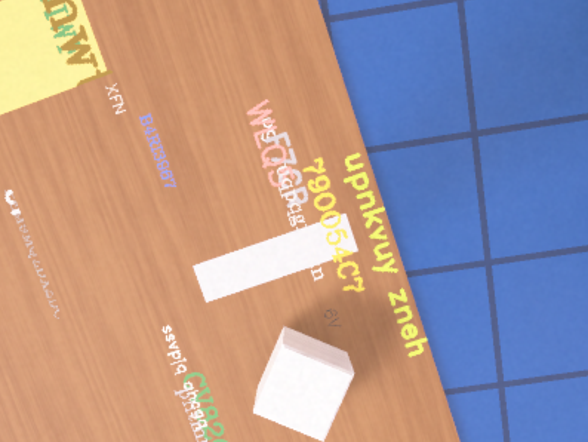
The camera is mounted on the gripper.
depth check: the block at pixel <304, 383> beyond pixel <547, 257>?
no

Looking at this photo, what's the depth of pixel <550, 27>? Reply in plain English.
It's roughly 21.1 centimetres from the lens.

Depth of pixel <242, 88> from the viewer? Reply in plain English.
It's roughly 20.9 centimetres from the lens.

